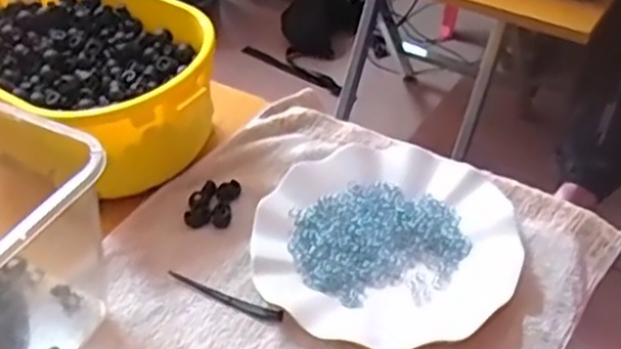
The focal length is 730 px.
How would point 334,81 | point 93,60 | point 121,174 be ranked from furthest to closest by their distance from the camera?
point 334,81 → point 93,60 → point 121,174

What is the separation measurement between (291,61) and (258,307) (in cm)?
114.2

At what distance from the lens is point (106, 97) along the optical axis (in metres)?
0.575

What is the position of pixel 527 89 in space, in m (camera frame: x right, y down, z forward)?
(0.467, -0.183, 1.559)

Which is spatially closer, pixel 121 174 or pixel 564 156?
pixel 121 174

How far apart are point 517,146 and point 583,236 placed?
3.565 feet

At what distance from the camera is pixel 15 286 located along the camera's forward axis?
1.644 ft

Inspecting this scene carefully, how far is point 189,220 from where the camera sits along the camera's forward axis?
0.547 metres

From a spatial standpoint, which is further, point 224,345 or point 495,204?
point 495,204

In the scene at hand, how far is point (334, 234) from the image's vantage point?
20.63 inches

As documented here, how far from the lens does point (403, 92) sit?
5.328ft

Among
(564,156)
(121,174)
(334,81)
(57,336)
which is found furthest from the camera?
(334,81)

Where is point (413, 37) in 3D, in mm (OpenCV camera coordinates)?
(218, -289, 1530)

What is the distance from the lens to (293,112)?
25.22 inches

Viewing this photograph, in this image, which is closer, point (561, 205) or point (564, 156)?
point (561, 205)

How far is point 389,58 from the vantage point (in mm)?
1581

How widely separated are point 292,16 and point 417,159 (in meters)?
1.170

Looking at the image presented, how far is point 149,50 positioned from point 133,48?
0.049 ft

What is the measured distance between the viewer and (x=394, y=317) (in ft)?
1.607

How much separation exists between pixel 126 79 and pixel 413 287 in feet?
0.932

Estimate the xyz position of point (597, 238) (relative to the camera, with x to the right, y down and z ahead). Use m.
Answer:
(0.213, 0.048, 0.538)

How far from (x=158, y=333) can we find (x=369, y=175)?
19.7cm

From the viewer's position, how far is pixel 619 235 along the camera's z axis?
1.803ft
